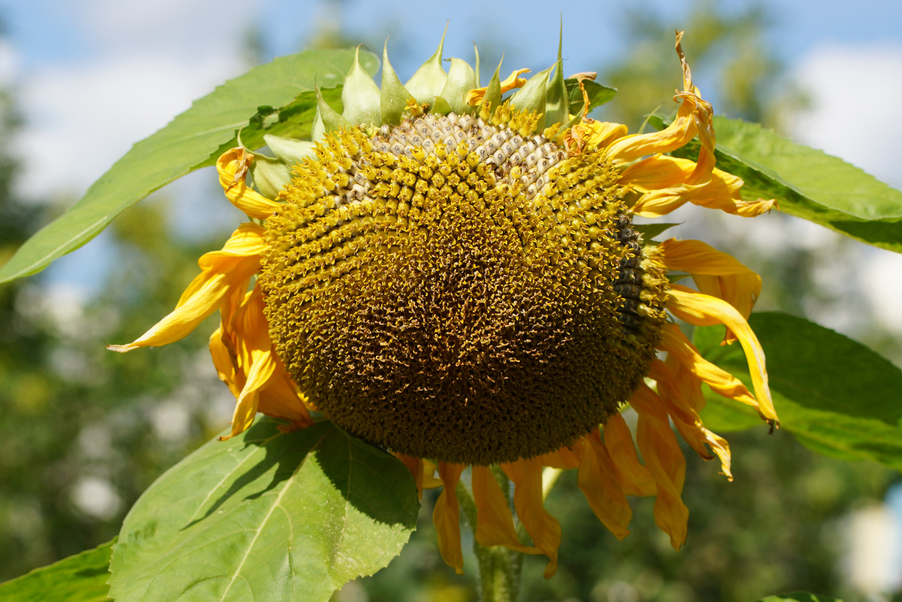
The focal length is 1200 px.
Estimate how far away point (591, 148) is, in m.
0.486
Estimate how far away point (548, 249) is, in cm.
45.7
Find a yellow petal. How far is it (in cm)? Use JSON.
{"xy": [662, 464], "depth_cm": 52.7}
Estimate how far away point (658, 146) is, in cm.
50.2
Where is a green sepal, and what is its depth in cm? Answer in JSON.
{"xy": [558, 92], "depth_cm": 48.9}
